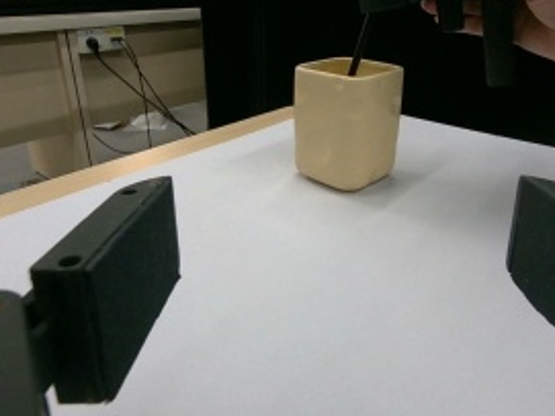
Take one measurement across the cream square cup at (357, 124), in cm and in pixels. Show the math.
Real size ≈ 9.7 cm
Edges: (293, 120), (397, 127)
Size in pixels = √((397 - 293)² + (127 - 120)²) = 104 px
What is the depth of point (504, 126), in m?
1.011
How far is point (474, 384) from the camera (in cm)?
22.5
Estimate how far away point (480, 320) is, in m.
0.266
